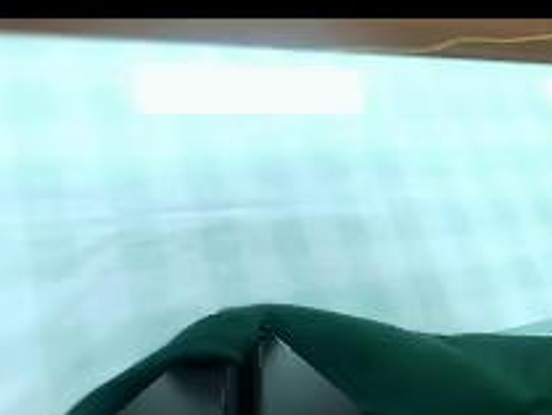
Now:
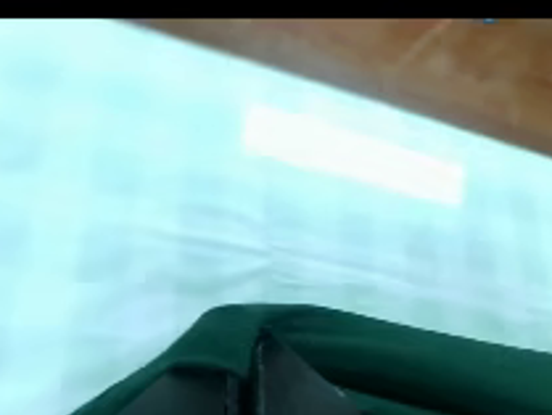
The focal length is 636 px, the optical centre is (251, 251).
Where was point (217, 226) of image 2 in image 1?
[34, 204]
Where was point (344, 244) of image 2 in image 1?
[170, 187]
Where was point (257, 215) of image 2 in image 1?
[73, 182]
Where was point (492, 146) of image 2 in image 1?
[301, 53]
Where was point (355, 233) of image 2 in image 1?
[179, 174]
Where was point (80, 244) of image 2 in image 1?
out of view
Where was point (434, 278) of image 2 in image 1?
[268, 196]
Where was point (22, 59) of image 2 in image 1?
out of view
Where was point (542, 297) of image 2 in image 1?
[377, 185]
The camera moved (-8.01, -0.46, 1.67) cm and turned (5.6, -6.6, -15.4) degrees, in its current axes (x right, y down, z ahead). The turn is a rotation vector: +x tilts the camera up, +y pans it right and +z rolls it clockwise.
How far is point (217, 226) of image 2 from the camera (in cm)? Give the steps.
Same point in image 1: (34, 204)
Lens distortion: small
With the camera's turn undone = (34, 204) rotated by (-5.6, 6.6, 15.4) degrees = (124, 222)
Disparity in x = 124 − 217 = -93 px
Pixels from centre = 124 − 251 = -127 px
Depth = (focal length × move right − pixels from centre × move ahead) ÷ disparity = (636 × (-8.01) − (-127) × 1.67) ÷ (-93) = (-5094.36 − (-212.09)) ÷ (-93) = -4882.27 ÷ (-93) = 52.5 cm
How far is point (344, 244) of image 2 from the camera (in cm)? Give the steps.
Same point in image 1: (170, 187)
Lens distortion: small
With the camera's turn undone = (170, 187) rotated by (-5.6, 6.6, 15.4) degrees = (254, 240)
Disparity in x = 254 − 344 = -90 px
Pixels from centre = 254 − 251 = 3 px
Depth = (focal length × move right − pixels from centre × move ahead) ÷ disparity = (636 × (-8.01) − 3 × 1.67) ÷ (-90) = (-5094.36 − 5.01) ÷ (-90) = -5099.37 ÷ (-90) = 56.7 cm
